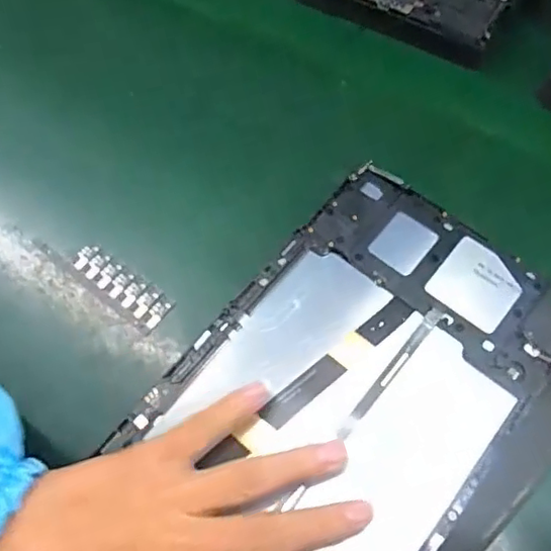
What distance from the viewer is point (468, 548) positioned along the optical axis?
0.27 meters

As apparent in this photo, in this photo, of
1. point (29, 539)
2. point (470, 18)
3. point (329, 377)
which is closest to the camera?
point (29, 539)

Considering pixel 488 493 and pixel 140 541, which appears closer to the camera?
pixel 140 541

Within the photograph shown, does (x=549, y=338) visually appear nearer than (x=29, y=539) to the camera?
No

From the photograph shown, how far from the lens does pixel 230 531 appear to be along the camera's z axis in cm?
24.8

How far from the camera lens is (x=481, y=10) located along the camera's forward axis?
0.38 metres

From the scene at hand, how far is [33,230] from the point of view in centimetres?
76.5

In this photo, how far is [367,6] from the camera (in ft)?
1.30

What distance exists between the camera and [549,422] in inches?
11.01

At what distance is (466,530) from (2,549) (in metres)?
0.19

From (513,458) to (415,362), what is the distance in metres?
0.31

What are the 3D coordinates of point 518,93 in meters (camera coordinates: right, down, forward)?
(0.157, -0.118, 0.368)

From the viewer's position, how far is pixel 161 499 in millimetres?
252

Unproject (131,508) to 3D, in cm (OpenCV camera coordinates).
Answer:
(-5.7, 9.3, 24.8)

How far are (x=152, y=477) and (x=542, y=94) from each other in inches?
12.43

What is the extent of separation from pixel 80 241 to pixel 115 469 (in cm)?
55.2

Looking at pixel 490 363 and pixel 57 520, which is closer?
pixel 57 520

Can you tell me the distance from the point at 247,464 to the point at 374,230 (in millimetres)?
144

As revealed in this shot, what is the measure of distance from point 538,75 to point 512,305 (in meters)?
0.16

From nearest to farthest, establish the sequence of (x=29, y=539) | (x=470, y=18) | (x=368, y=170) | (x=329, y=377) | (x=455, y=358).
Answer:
(x=29, y=539) → (x=329, y=377) → (x=368, y=170) → (x=470, y=18) → (x=455, y=358)

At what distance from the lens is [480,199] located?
35.5cm

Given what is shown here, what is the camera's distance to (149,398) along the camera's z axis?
0.999 feet

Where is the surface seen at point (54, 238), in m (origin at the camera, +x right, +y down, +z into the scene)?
(-0.278, -0.049, 0.766)
